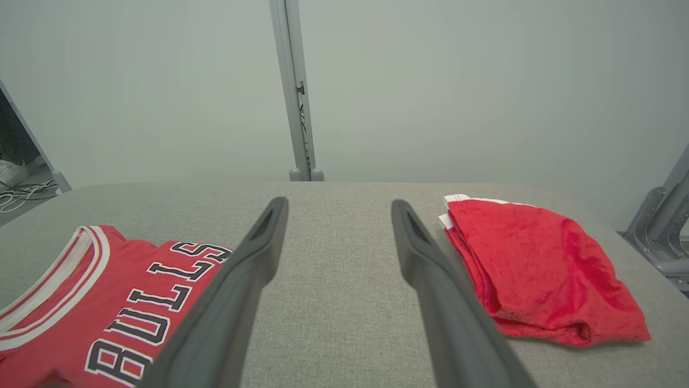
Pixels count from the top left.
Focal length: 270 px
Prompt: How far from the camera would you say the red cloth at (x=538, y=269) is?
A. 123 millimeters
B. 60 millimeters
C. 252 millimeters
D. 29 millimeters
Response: C

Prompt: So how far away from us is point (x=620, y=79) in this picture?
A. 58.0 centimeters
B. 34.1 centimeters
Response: A

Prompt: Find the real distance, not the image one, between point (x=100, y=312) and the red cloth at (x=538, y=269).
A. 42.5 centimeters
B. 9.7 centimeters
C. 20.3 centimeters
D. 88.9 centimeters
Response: A

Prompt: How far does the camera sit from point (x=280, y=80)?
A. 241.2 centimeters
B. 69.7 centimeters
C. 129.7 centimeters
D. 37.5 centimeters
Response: B

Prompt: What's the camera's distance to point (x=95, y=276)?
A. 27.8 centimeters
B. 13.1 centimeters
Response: A

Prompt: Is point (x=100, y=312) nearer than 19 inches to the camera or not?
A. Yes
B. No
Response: A

